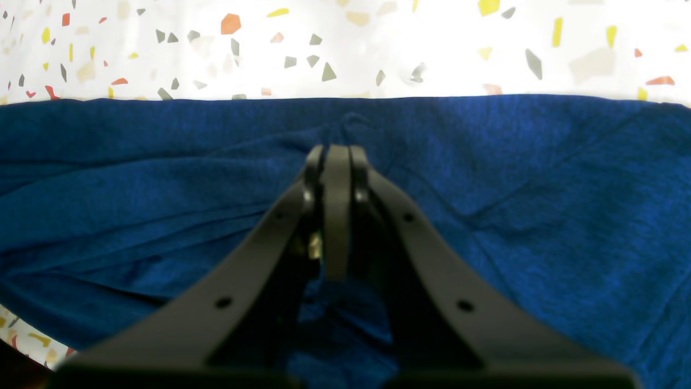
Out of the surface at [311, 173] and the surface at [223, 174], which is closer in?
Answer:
surface at [311, 173]
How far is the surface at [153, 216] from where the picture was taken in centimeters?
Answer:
17.0
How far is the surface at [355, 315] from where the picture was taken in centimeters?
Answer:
15.6
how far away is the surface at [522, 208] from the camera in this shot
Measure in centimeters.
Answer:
14.6
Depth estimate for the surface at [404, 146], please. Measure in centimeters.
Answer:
15.8
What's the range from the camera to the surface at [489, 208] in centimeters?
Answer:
15.0
